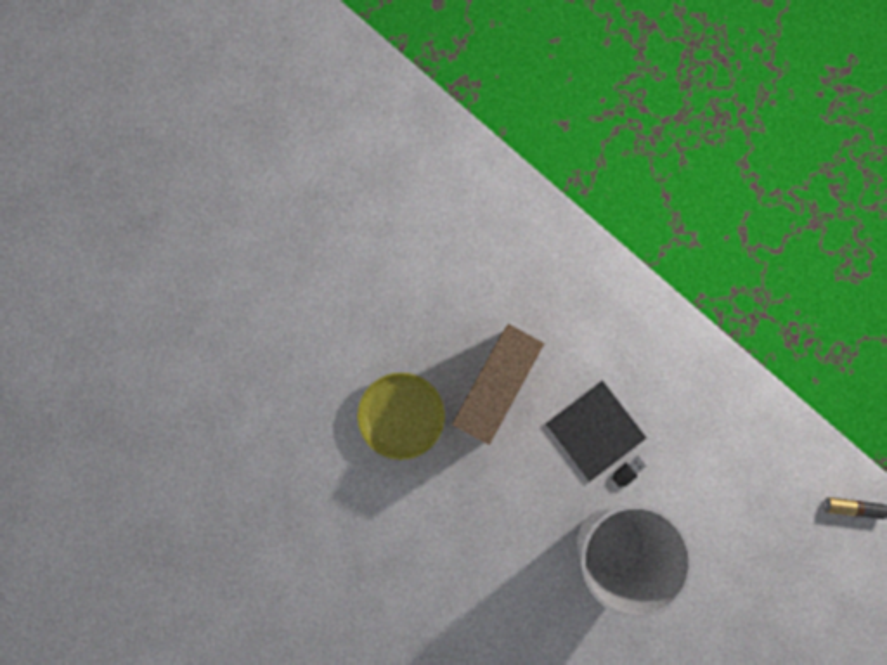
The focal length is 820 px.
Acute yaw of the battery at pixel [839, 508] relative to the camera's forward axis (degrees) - 85 degrees
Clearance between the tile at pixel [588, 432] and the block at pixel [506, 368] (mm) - 39mm
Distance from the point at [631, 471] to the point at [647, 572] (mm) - 86mm
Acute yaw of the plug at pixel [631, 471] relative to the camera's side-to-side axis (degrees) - 39 degrees
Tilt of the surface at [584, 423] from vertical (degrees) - 90 degrees
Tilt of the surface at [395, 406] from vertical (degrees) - 90 degrees
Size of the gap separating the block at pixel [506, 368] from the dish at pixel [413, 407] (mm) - 6mm
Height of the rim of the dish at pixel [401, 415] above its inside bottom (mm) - 10mm
